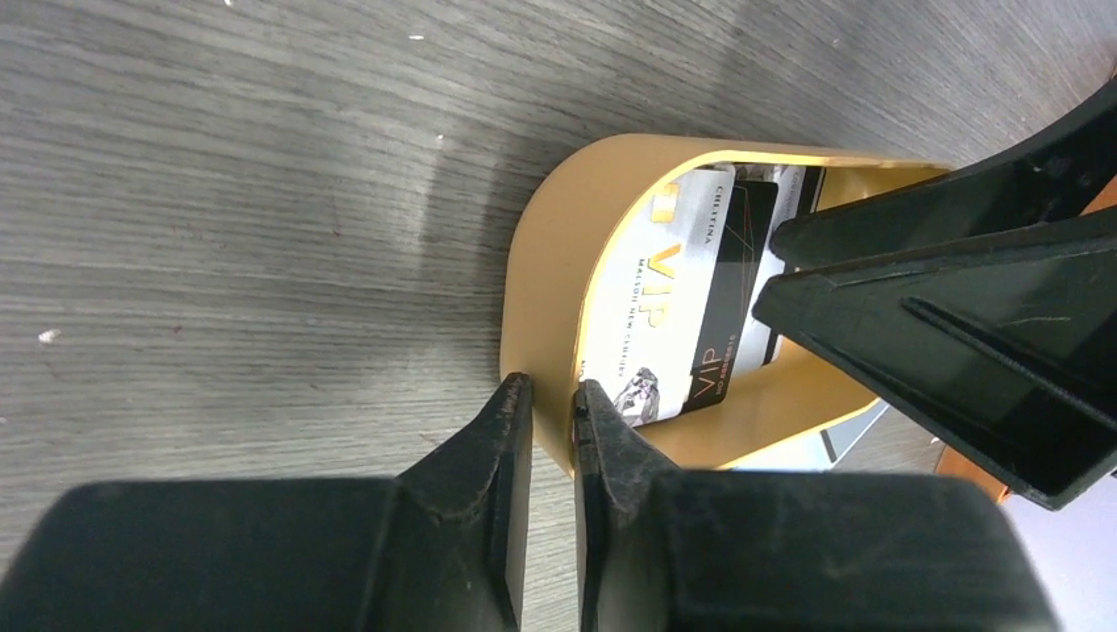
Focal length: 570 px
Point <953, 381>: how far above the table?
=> 9.0 cm
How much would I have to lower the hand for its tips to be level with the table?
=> 2.7 cm
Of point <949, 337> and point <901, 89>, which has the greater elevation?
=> point <949, 337>
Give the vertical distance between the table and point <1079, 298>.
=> 10.4 cm
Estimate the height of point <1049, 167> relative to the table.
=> 7.3 cm
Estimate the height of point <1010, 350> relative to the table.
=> 9.7 cm
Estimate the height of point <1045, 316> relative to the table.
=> 10.0 cm
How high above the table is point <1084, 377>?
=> 11.0 cm
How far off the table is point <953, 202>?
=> 5.5 cm
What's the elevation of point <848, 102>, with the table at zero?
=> 0.0 cm
